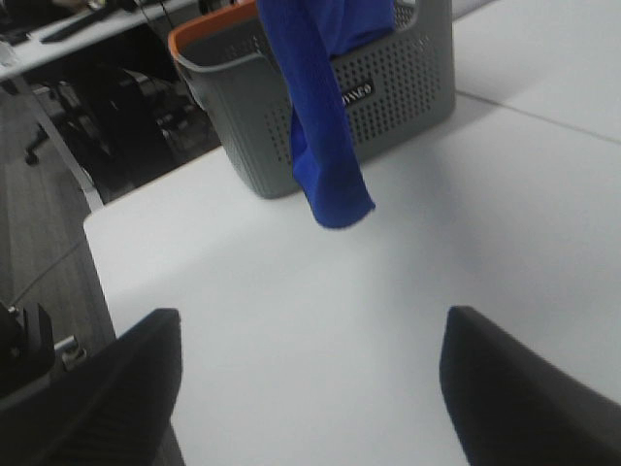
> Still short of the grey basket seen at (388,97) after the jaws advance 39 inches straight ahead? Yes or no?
no
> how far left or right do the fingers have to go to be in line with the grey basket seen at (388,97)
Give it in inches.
3.7 right
